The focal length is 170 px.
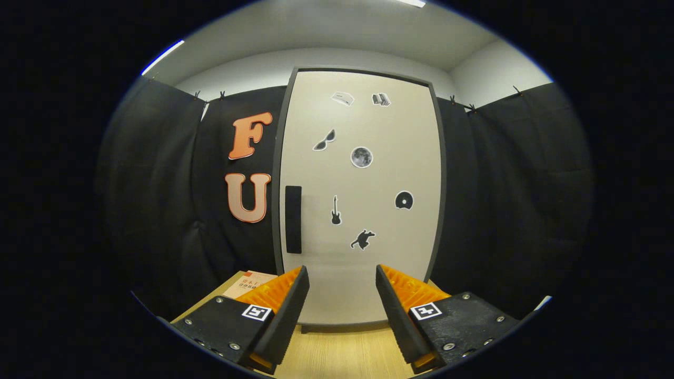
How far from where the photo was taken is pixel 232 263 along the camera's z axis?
825 millimetres

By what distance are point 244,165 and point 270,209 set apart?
0.320 metres

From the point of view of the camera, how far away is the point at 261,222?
2.701ft

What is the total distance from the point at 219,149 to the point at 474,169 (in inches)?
61.39

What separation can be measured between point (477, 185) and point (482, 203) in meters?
0.127

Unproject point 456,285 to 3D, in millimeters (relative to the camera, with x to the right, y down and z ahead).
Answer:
(764, 685, 814)

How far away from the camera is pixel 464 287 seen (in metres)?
0.756

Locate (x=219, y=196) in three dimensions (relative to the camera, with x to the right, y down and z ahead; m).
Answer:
(-0.702, 0.001, 0.815)

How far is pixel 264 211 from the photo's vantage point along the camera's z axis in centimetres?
82.2

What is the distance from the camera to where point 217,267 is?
791mm

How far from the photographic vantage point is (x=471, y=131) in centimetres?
80.9

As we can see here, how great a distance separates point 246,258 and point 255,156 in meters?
0.666

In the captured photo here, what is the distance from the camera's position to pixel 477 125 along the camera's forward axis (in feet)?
2.473

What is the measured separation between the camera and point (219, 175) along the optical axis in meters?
0.815

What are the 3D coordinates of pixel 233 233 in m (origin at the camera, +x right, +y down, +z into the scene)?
(-0.621, 0.242, 0.823)

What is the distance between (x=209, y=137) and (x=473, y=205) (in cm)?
172.2

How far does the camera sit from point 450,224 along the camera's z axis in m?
0.842

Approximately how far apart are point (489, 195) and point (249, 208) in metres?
1.352
